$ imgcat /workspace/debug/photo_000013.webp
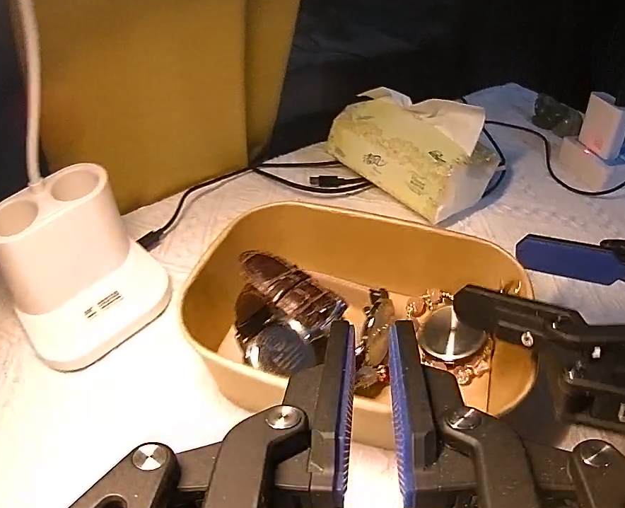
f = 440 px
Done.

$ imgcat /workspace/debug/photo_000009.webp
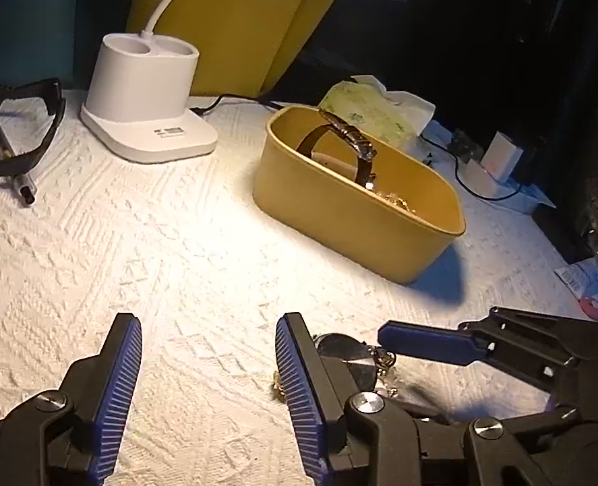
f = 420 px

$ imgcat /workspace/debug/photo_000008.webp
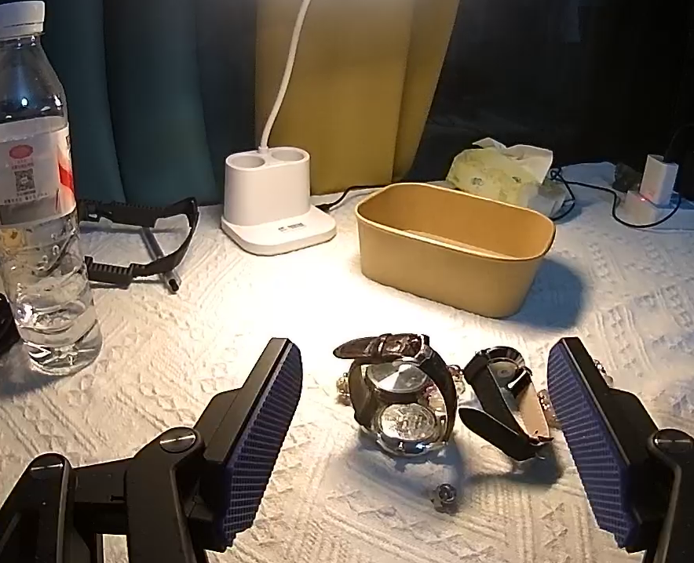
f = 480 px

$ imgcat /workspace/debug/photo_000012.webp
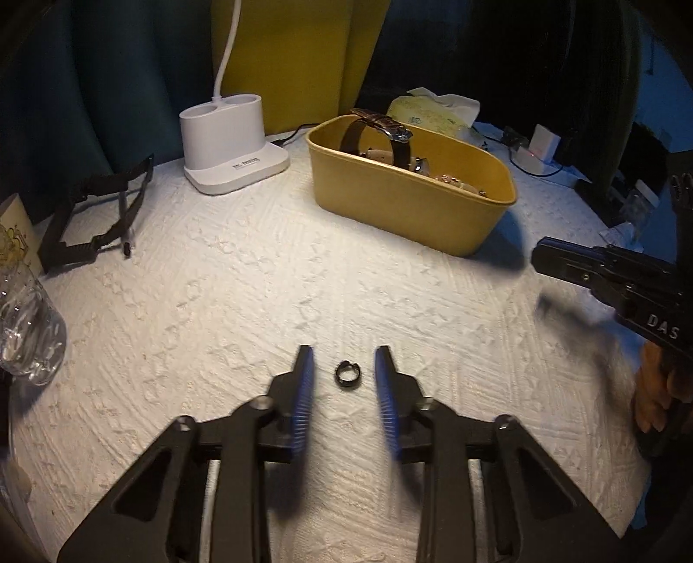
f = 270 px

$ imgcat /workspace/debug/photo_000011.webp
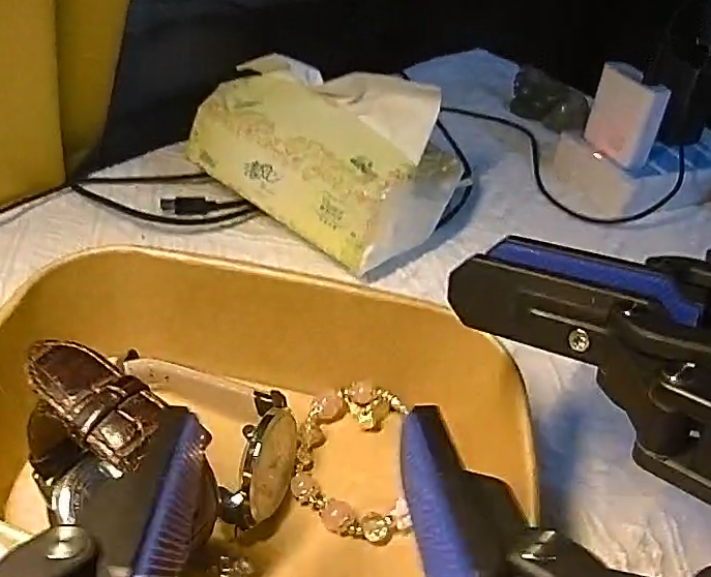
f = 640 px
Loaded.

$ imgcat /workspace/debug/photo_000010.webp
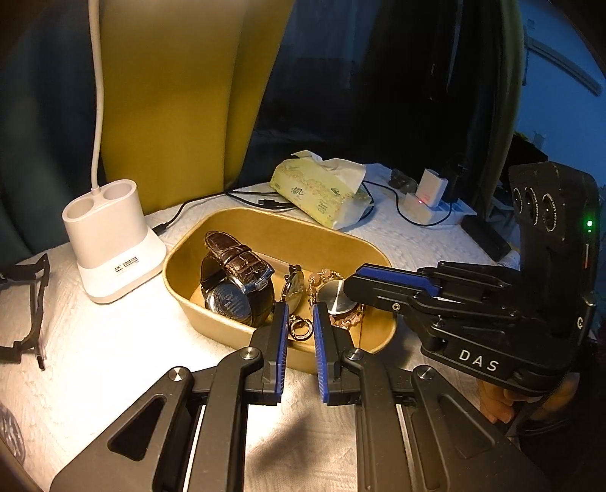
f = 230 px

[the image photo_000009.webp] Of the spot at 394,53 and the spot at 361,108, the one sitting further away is the spot at 394,53.
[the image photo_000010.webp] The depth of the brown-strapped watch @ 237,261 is 13 centimetres.
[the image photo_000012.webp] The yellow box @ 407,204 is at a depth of 17 centimetres.
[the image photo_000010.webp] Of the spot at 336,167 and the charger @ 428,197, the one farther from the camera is the charger @ 428,197.
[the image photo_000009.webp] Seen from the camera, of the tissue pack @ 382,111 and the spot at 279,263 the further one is the tissue pack @ 382,111.
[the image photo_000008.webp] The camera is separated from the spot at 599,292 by 40 centimetres.
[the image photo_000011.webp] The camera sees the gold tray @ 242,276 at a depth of 21 centimetres.
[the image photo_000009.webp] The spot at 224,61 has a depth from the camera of 40 centimetres.
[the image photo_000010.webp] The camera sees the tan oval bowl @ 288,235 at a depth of 22 centimetres.
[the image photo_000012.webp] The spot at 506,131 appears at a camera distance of 41 centimetres.
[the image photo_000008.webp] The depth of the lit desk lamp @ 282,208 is 48 centimetres.
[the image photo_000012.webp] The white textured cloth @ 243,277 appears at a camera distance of 16 centimetres.
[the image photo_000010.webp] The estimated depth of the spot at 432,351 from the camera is 9 centimetres.
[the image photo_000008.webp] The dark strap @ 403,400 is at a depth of 24 centimetres.
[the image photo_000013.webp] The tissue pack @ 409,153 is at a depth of 30 centimetres.
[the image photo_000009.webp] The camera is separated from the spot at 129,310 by 18 centimetres.
